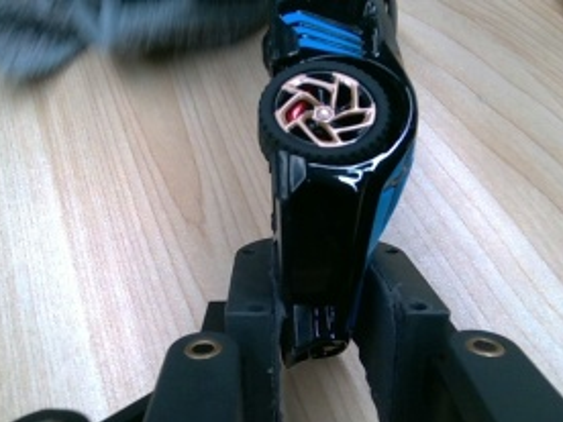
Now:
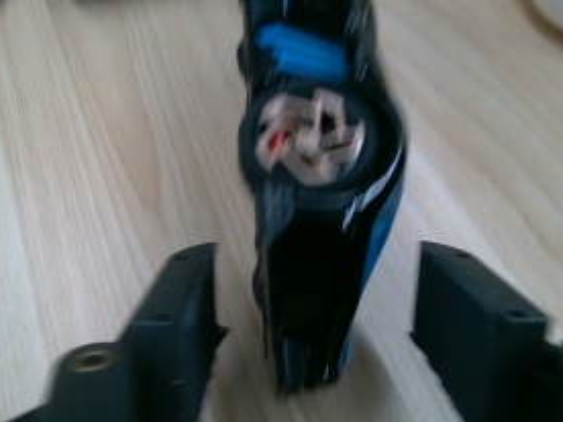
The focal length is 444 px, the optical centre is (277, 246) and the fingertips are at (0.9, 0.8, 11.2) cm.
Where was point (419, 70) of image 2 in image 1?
[459, 80]
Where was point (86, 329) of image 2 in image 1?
[137, 351]
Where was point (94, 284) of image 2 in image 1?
[143, 305]
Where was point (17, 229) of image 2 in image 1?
[67, 251]
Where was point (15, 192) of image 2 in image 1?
[64, 214]
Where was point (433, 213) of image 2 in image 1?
[479, 224]
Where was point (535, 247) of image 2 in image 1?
out of view
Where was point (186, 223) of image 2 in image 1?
[230, 241]
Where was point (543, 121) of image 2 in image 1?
out of view
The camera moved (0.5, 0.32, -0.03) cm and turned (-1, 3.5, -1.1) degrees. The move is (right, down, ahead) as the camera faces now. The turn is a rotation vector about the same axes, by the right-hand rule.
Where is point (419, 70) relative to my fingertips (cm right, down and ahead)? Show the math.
In image 1: (459, 80)
Lens distortion: small, but the point shifts too little to triangulate reliably
Estimated depth ≈ 17.1 cm
Right of the camera = (x - centre x) · depth / focal length = (419 - 277) · 17.1 / 444 = 5.5 cm
Down from the camera = (y - centre y) · depth / focal length = (70 - 246) · 17.1 / 444 = -6.8 cm
From the fingertips = (right, down, depth) - fingertips = (5.5, -6.8, 17.1) - (0.9, 0.8, 11.2) = (4.6, -7.6, 5.9) cm
Between the fingers? no
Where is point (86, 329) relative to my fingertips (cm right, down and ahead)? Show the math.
In image 1: (137, 351)
Lens distortion: small
Corrected for the turn = (137, 351) rotated by (1, -3.5, 1.1) degrees = (105, 342)
Shift in x = 105 - 86 = 19 px
Pixels from centre = 105 - 277 = -172 px
Depth = (focal length · move right - pixels from centre · move ahead) / shift = (444 · 0.5 - (-172) · (-0.03)) / 19 = (222 - 5.16) / 19 = 216.84 / 19 = 11.4 cm
Right of the camera = (x - centre x) · depth / focal length = (86 - 277) · 11.4 / 444 = -4.9 cm
Down from the camera = (y - centre y) · depth / focal length = (329 - 246) · 11.4 / 444 = 2.1 cm
From the fingertips = (right, down, depth) - fingertips = (-4.9, 2.1, 11.4) - (0.9, 0.8, 11.2) = (-5.8, 1.3, 0.2) cm
Between the fingers? no
